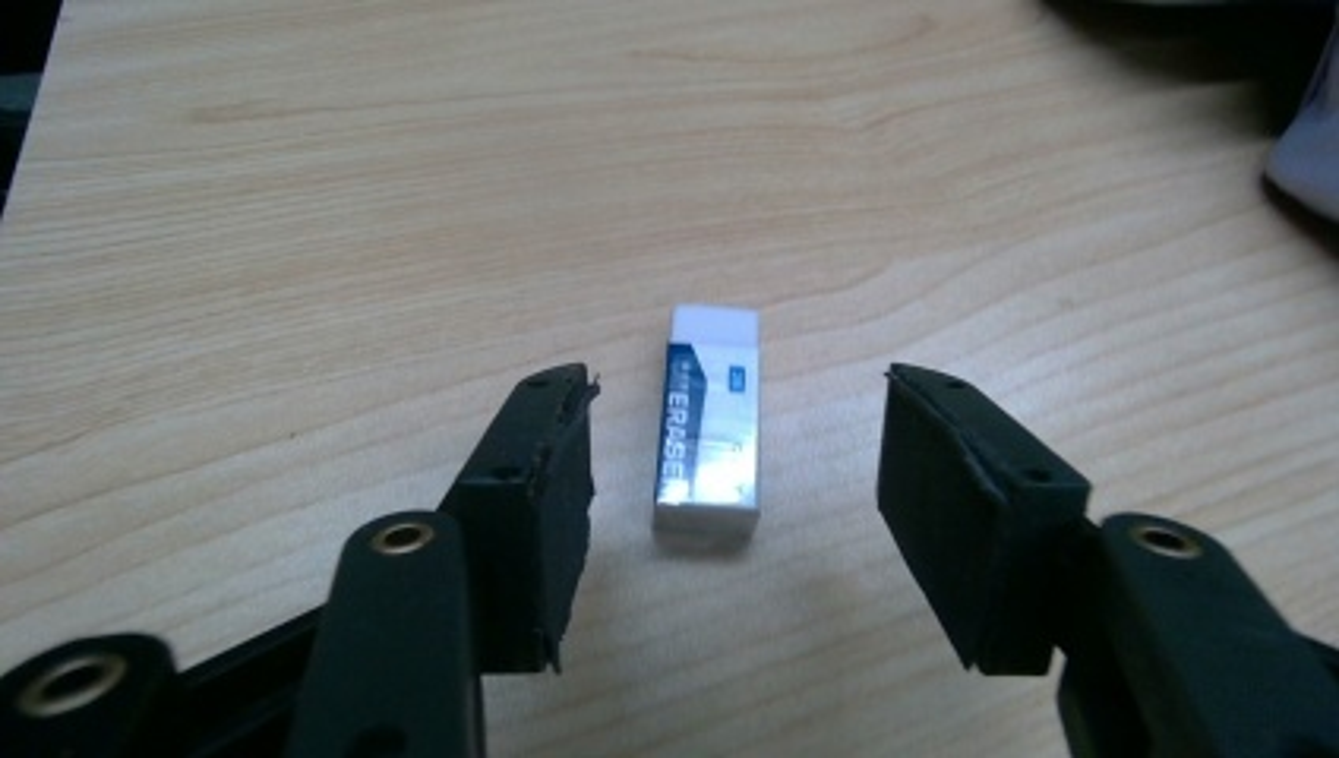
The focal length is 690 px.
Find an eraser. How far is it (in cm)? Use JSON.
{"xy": [708, 418], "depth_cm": 11.9}
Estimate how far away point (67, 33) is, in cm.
19.1
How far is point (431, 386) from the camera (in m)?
0.134
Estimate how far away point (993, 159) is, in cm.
18.1
